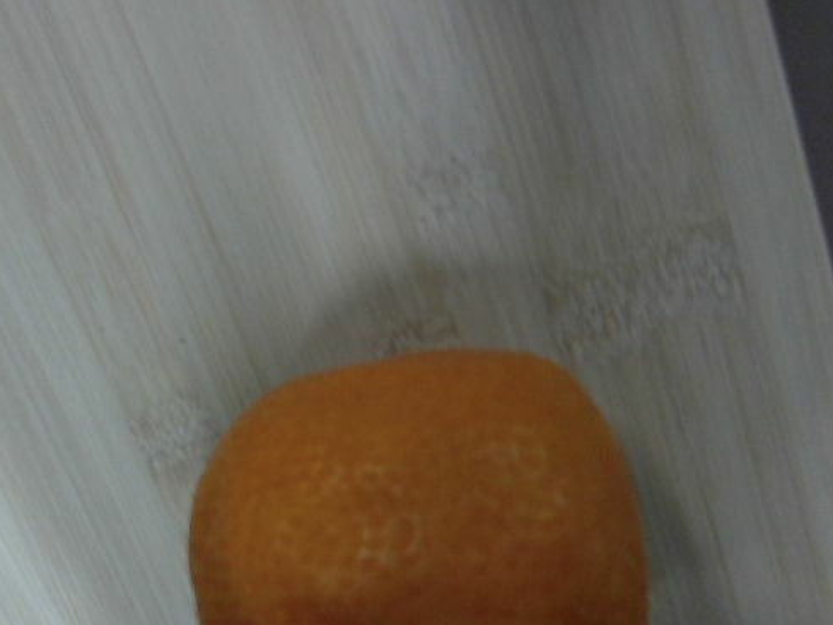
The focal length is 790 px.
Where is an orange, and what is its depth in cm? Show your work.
Location: (417, 552)
Endpoints: (192, 562), (642, 562)
Span in pixels = 642 - 192 = 450 px
Actual span ≈ 7.4 cm
Depth = focal length * actual span / span in pixels = 790 * 7.4 / 450 = 13.0 cm
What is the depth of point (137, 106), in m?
0.159
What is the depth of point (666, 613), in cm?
17.9
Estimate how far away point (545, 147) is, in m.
0.154
